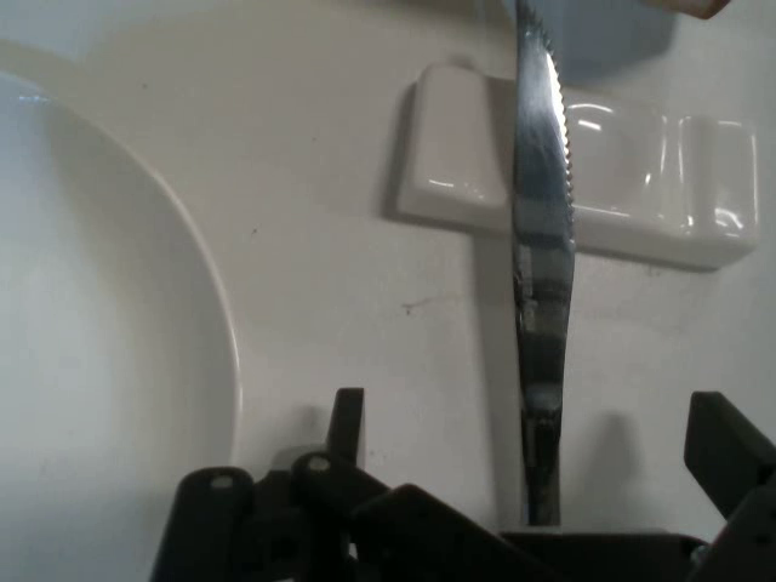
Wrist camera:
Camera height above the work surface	215 mm
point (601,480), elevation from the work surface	0 mm
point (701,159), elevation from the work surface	18 mm
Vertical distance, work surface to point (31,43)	0 mm
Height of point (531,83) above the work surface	27 mm
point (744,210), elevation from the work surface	19 mm
